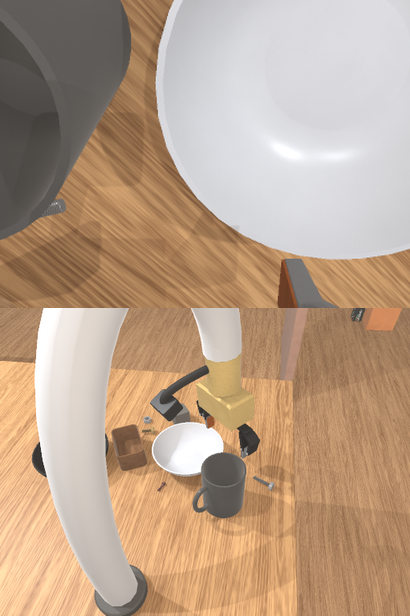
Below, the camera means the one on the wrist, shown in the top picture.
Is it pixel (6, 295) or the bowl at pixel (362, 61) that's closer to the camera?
The bowl at pixel (362, 61).
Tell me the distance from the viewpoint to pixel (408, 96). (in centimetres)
Approximately 23.5 centimetres.
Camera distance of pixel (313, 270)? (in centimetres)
Approximately 29.1 centimetres.
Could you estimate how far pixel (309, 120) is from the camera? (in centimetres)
Approximately 24.2 centimetres.
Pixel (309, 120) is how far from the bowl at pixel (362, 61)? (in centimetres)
Approximately 3.8 centimetres.
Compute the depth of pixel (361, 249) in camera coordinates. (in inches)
Approximately 8.9 inches.
